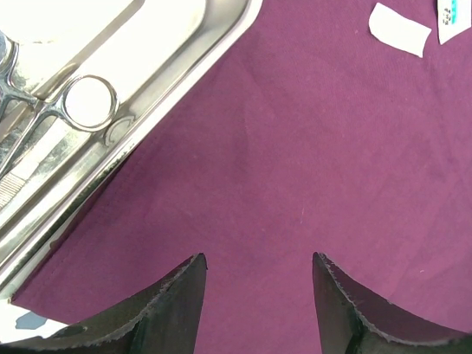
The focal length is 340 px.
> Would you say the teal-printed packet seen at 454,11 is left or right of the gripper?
Right.
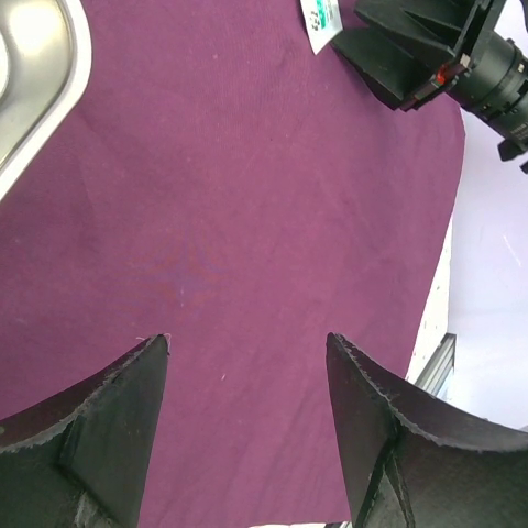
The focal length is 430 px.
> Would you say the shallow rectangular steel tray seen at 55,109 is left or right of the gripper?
Left.
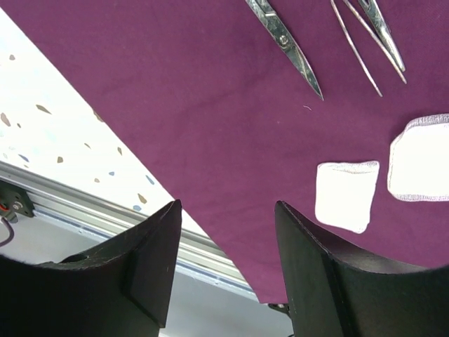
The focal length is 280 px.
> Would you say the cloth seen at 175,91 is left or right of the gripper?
Left.
